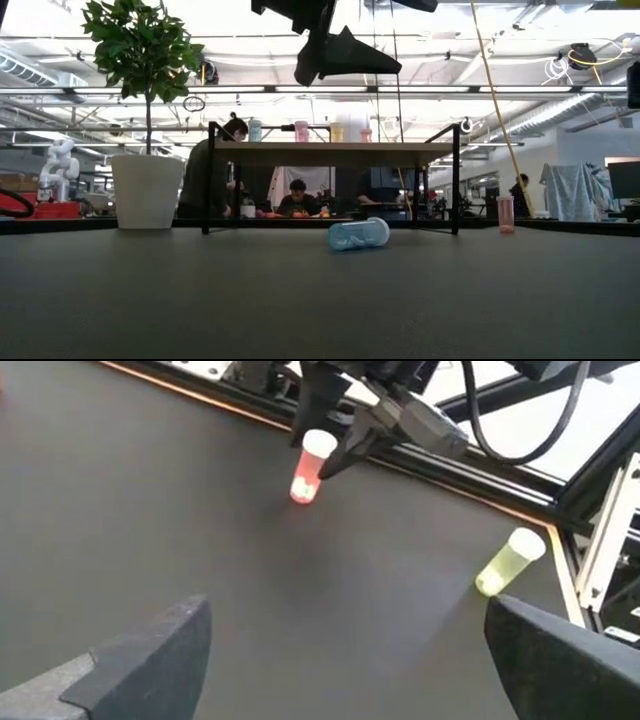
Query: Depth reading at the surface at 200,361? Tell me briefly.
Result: Close to 18.0in.
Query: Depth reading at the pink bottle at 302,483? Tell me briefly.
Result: Close to 15.0in.
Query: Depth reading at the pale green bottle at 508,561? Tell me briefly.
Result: Close to 14.4in.
